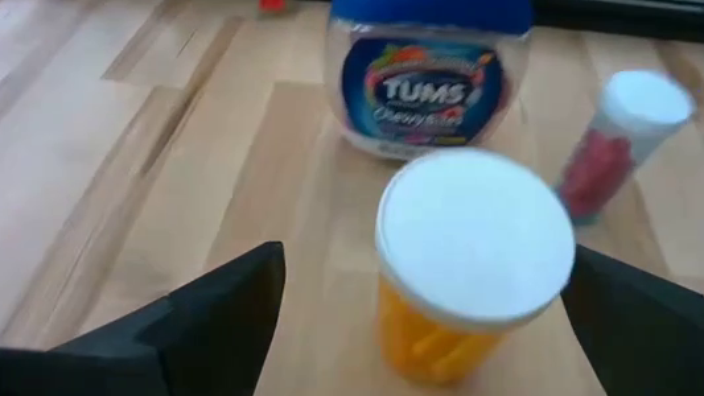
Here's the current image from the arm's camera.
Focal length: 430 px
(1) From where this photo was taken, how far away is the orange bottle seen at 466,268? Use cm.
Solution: 9.0 cm
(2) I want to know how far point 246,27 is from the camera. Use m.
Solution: 0.250 m
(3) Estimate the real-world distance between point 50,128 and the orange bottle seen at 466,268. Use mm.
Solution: 199 mm
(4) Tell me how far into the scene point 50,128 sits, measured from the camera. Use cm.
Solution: 20.0 cm
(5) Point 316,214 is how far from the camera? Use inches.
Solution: 6.8 in
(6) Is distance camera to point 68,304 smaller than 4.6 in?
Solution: No
